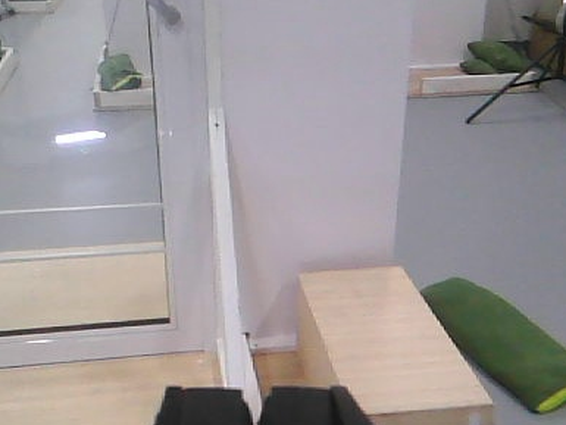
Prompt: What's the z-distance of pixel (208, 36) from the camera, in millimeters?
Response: 1433mm

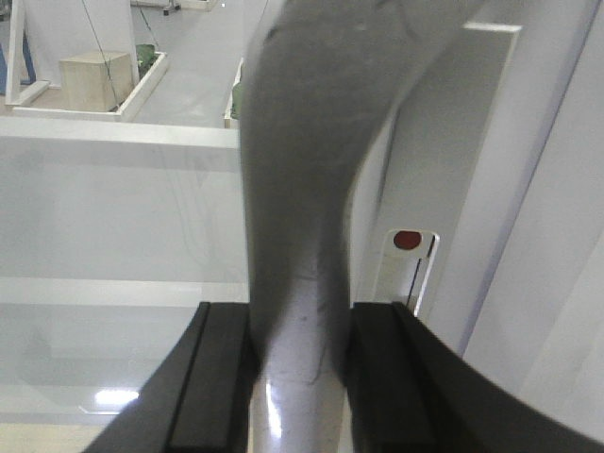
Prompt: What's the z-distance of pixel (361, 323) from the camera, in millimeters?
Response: 100mm

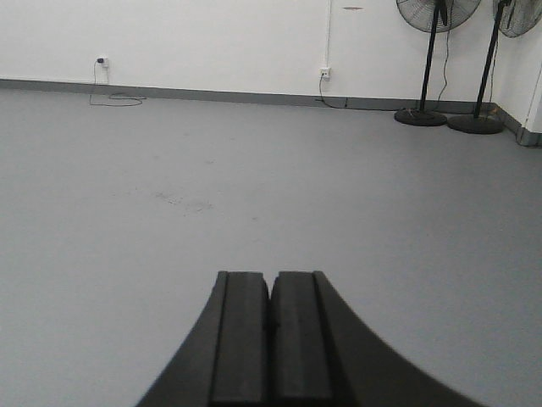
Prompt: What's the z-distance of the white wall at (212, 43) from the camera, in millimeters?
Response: 3743mm

